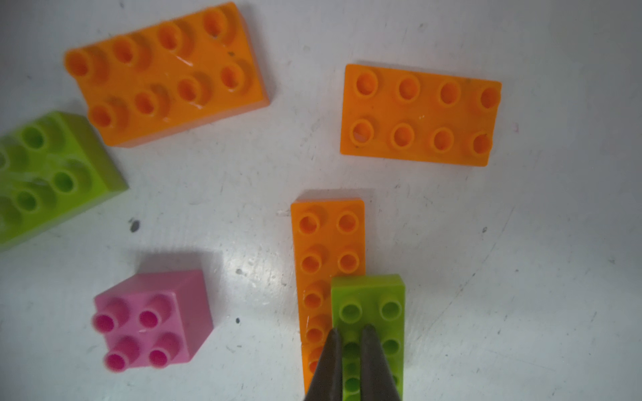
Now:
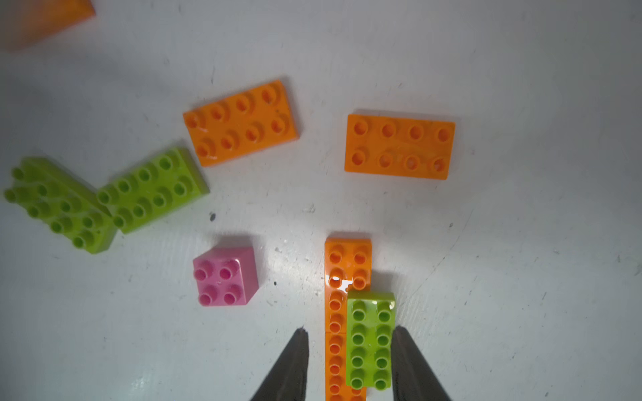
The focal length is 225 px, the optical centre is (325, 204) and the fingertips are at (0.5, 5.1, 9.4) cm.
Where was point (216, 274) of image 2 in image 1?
[133, 320]
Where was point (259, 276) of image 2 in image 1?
[214, 311]
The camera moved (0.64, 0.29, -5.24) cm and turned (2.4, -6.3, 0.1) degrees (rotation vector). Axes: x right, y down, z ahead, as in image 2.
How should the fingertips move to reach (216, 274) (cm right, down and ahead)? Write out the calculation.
Match in image 1: (133, 320)
Lens distortion: small
Corrected for the turn = (133, 320) rotated by (-2.4, 6.3, -0.1) degrees = (169, 322)
Shift in y = 322 - 274 = 48 px
Pixels from centre = 322 - 204 = 118 px
Depth = (focal length * move down - pixels from centre * move ahead) / shift = (225 * 0.29 - 118 * (-5.24)) / 48 = (65.25 - (-618.32)) / 48 = 683.57 / 48 = 14.2 cm
Right of the camera ~ -6.9 cm
Down from the camera ~ 4.1 cm
Offset = (right, down, depth) - fingertips = (-6.9, 4.1, 14.2) - (0.5, 5.1, 9.4) = (-7.4, -1.0, 4.8) cm
Is that point where the fingertips would close? no
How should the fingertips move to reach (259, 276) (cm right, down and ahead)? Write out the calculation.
Match in image 1: (214, 311)
Lens distortion: small
Corrected for the turn = (214, 311) rotated by (-2.4, 6.3, -0.1) degrees = (242, 318)
Shift in y = 318 - 276 = 42 px
Pixels from centre = 318 - 204 = 114 px
Depth = (focal length * move down - pixels from centre * move ahead) / shift = (225 * 0.29 - 114 * (-5.24)) / 42 = (65.25 - (-597.36)) / 42 = 662.61 / 42 = 15.8 cm
Right of the camera ~ -4.6 cm
Down from the camera ~ 4.7 cm
Offset = (right, down, depth) - fingertips = (-4.6, 4.7, 15.8) - (0.5, 5.1, 9.4) = (-5.1, -0.4, 6.4) cm
Is that point where the fingertips would close? no
